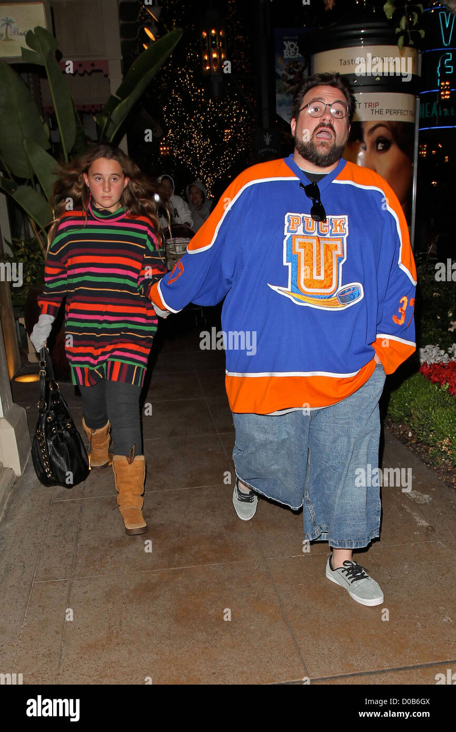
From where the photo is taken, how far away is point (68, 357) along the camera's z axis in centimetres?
375

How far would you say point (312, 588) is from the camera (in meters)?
3.01

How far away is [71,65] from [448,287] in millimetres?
6448

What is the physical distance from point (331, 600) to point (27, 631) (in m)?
1.45

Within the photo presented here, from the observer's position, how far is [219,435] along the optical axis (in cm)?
504

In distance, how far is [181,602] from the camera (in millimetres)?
2906

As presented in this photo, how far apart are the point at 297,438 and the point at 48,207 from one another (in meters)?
4.54

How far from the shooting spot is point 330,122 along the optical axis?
2.62 metres

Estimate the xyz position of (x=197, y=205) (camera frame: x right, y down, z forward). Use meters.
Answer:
(-0.52, -2.76, 10.12)

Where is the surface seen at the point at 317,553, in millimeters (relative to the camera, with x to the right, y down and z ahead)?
(503, 1055, 3322)

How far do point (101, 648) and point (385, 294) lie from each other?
2.06 meters

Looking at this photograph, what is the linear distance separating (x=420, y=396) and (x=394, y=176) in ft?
6.19

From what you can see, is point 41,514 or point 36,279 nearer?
point 41,514

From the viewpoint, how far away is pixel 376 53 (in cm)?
478

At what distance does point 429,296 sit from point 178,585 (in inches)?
186

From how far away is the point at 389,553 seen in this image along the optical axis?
130 inches

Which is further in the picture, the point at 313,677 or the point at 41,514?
the point at 41,514

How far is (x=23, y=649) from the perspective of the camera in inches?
103

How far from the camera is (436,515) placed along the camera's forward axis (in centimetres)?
366

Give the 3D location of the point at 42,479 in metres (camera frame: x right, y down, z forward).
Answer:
(-1.16, 0.71, 3.70)

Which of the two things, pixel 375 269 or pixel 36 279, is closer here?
pixel 375 269
